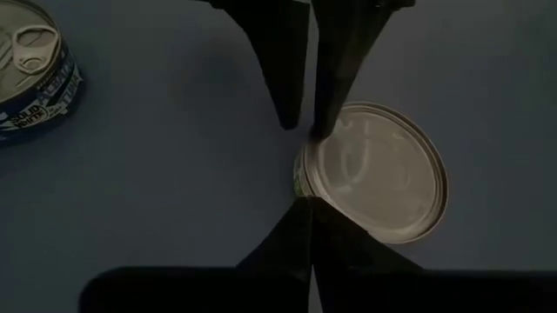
[request] In a right-to-left scan of the image, is the silvery pull-tab lid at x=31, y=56 met before or after the midpoint?
[reply] After.
[request] Would pulling the tin at x=374, y=170 to the left bring it closer to the centre of the photo?
[reply] Yes.
[request] If this photo were mirrored left to right, would the silvery pull-tab lid end up on the left half?
[reply] No.
[request] Sorting the image centre and the tin at x=374, y=170 by x ascending, which comes first, the object or the centre?
[reply] The centre.
